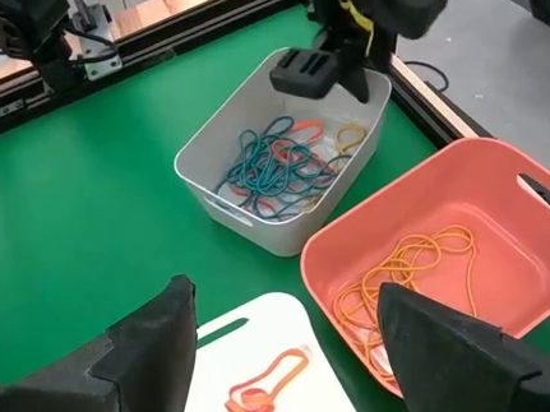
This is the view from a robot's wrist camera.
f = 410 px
Question: Project the fingertip-to-coral basket at pixel 465,271 vector onto the approach axis: how long is it? Round it. Reply in plain English.
Answer: Along the tool axis, the coral basket at pixel 465,271 sits beyond the tool tip by 23 cm.

Question: The coral basket at pixel 465,271 is on the left or the right of the end effector? Reply in plain English.
Answer: To reach the coral basket at pixel 465,271, the hand has to go right.

